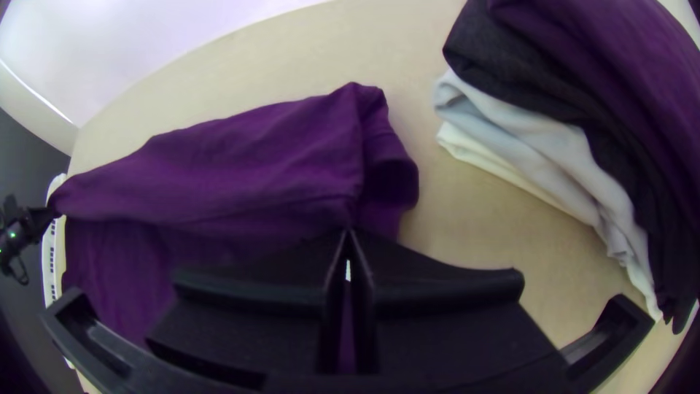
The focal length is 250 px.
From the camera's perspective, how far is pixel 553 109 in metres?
0.086

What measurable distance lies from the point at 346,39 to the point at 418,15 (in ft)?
0.262

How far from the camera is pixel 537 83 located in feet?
0.274

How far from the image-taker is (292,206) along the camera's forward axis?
108mm

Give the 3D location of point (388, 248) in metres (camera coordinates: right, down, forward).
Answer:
(0.011, 0.024, 0.070)

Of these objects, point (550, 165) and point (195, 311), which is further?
point (550, 165)

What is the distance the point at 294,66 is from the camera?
219 millimetres

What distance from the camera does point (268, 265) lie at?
0.174 feet

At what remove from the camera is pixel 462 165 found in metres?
0.155

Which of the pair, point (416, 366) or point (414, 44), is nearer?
point (416, 366)

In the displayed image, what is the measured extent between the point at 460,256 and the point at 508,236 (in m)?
0.035

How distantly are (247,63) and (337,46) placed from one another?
0.328 ft

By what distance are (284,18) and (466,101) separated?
0.803 feet

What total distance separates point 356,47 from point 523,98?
0.162 meters

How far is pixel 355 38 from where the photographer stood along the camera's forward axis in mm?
218

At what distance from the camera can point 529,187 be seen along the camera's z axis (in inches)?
5.24

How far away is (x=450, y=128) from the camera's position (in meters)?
0.142

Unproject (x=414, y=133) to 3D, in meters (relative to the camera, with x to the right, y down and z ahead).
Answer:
(0.044, -0.024, 0.170)

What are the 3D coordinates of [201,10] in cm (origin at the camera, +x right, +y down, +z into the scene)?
(-27.2, -28.6, 33.0)

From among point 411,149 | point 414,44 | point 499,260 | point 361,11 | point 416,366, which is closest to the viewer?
point 416,366

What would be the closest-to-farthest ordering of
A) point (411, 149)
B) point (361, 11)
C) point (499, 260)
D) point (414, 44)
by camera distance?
point (499, 260)
point (411, 149)
point (414, 44)
point (361, 11)
